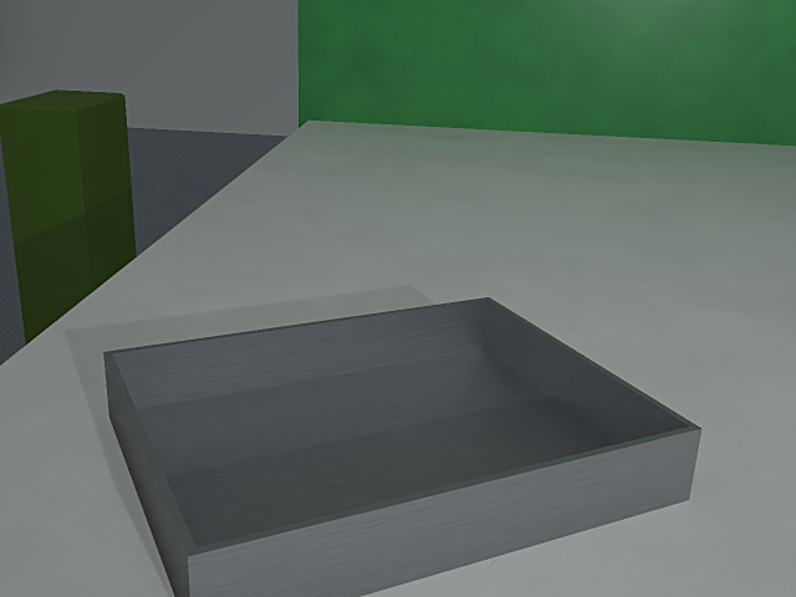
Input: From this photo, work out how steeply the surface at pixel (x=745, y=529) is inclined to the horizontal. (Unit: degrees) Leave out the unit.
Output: 0
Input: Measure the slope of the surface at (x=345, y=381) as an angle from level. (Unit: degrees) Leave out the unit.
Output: 0
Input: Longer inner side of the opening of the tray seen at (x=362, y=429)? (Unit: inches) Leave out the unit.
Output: 6.3
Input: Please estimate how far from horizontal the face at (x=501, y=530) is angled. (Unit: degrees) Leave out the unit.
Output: 90
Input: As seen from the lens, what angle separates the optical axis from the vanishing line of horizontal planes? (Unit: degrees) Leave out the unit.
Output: 20
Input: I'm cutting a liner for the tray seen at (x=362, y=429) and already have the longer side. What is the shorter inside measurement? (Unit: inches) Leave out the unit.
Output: 4.9
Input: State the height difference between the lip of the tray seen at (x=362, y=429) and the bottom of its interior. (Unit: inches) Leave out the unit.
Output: 1.0
